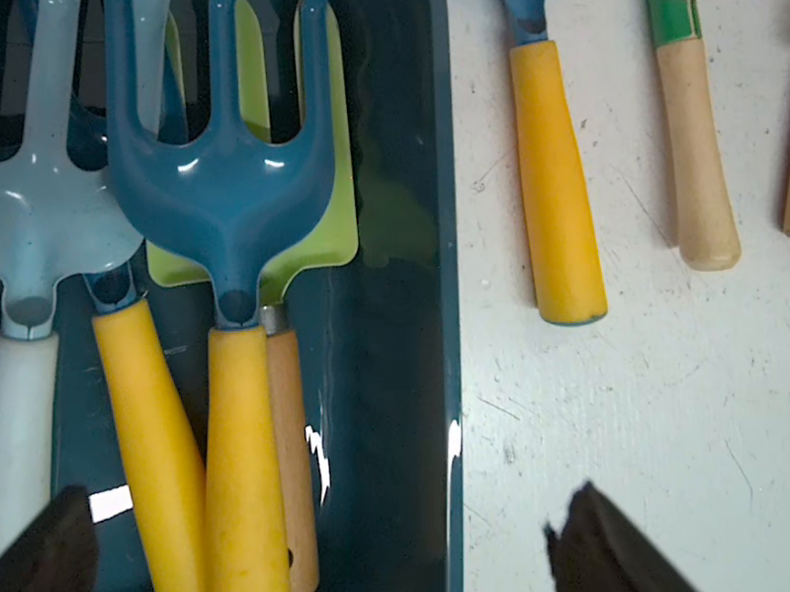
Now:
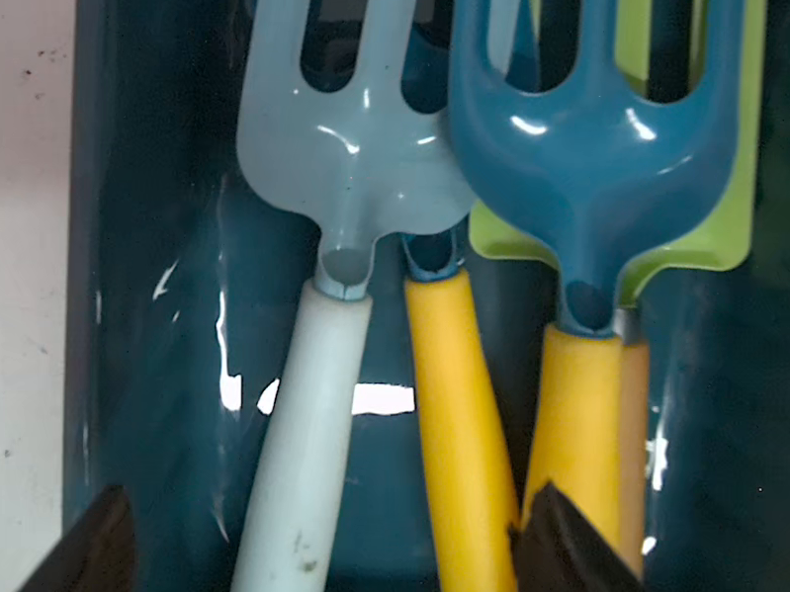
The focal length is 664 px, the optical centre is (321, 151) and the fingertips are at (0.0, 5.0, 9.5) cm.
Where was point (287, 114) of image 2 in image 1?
out of view
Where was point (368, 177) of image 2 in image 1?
[45, 230]
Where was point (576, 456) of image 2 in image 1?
[236, 428]
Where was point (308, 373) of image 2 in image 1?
[3, 411]
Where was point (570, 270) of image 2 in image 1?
[224, 281]
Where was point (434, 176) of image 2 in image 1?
[104, 222]
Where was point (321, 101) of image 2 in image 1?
out of view
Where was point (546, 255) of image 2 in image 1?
[206, 274]
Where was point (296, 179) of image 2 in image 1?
out of view
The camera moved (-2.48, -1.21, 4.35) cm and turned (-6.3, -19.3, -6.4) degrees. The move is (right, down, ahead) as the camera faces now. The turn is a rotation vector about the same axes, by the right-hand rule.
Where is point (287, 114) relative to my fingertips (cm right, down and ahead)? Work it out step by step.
In image 1: out of view, so can't triangulate
Estimated depth ≈ 16.4 cm
Right of the camera = (x - centre x) × depth / focal length = (287 - 321) × 16.4 / 664 = -0.8 cm
Down from the camera = (y - centre y) × depth / focal length = (114 - 151) × 16.4 / 664 = -0.9 cm
Offset = (right, down, depth) - fingertips = (-0.8, -0.9, 16.4) - (0.0, 5.0, 9.5) = (-0.8, -5.9, 6.9) cm
Between the fingers? no
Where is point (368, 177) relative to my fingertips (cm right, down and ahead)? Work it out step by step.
In image 1: (45, 230)
Lens distortion: small
With the camera's turn undone = (45, 230) rotated by (6.3, 19.3, 6.4) degrees = (281, 136)
Disparity in x = 281 - 368 = -87 px
Pixels from centre = 281 - 321 = -40 px
Depth = (focal length × move right - pixels from centre × move ahead) / disparity = (664 × (-2.48) - (-40) × 4.35) / (-87) = (-1646.72 - (-174)) / (-87) = -1472.72 / (-87) = 16.9 cm
Right of the camera = (x - centre x) × depth / focal length = (368 - 321) × 16.9 / 664 = 1.2 cm
Down from the camera = (y - centre y) × depth / focal length = (177 - 151) × 16.9 / 664 = 0.7 cm
Offset = (right, down, depth) - fingertips = (1.2, 0.7, 16.9) - (0.0, 5.0, 9.5) = (1.2, -4.3, 7.4) cm
Between the fingers? no
